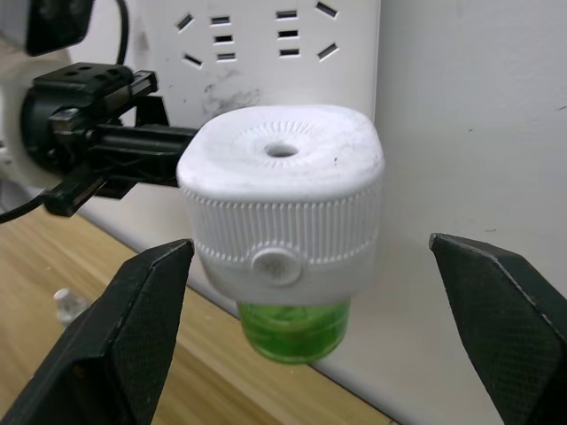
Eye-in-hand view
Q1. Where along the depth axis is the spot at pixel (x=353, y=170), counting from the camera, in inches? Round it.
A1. 3 inches

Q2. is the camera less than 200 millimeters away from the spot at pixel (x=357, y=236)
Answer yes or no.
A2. Yes

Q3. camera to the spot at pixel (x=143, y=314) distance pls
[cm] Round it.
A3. 7 centimeters

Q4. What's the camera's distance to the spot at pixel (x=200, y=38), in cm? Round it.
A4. 13 centimeters

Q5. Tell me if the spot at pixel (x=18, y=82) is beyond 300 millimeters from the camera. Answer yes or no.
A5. No

